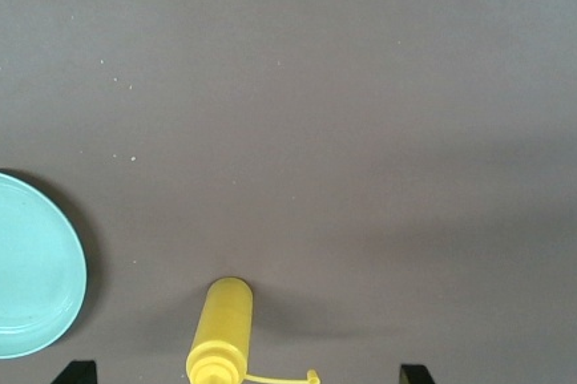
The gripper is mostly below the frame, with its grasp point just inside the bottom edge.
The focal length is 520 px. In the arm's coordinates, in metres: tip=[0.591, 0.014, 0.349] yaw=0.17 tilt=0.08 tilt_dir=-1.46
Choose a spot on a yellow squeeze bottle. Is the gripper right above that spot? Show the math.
Yellow squeeze bottle: pixel (221, 339)
Where the gripper would land: (274, 178)
Offset right in the image: about -0.040 m
Offset up in the image: about -0.100 m
Image right, in the arm's axes = (cos(yaw), sin(yaw)) = (cos(0.17), sin(0.17)) = (0.986, 0.169)
Image up, in the arm's axes = (-sin(yaw), cos(yaw)) = (-0.169, 0.986)
Move = offset right * image right + offset up * image up = -0.040 * (0.986, 0.169) + (-0.100) * (-0.169, 0.986) = (-0.023, -0.105) m
Goal = tip + move = (0.591, 0.014) + (-0.023, -0.105) = (0.568, -0.091) m
Length of the move = sqrt((-0.023)^2 + (-0.105)^2) = 0.107 m
Lined up (within 0.02 m)? 0.107 >= 0.02, so no
